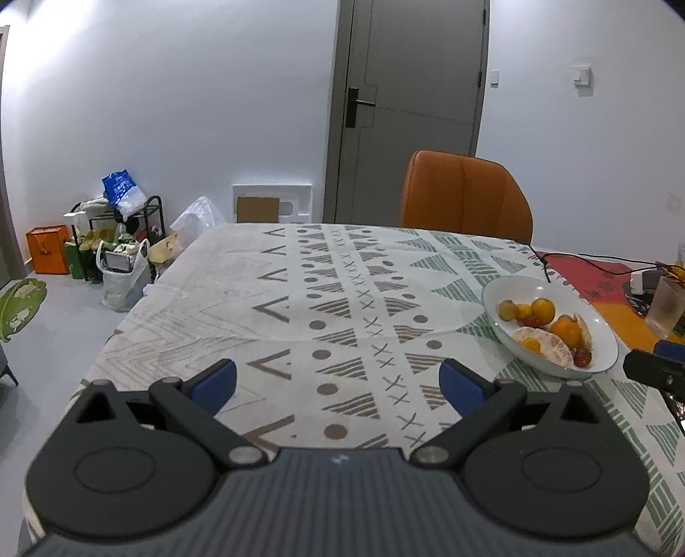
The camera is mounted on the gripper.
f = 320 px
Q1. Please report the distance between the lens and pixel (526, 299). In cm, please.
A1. I'd say 40.0 cm.

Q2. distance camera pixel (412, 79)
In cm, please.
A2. Around 145.6 cm.

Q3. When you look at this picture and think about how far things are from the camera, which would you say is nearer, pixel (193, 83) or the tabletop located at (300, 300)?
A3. The tabletop located at (300, 300) is closest.

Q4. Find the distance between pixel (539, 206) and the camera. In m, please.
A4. Looks like 1.175 m.

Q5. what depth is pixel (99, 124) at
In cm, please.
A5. Around 133.1 cm.

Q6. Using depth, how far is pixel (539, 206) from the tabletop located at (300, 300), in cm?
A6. Roughly 128.0 cm.

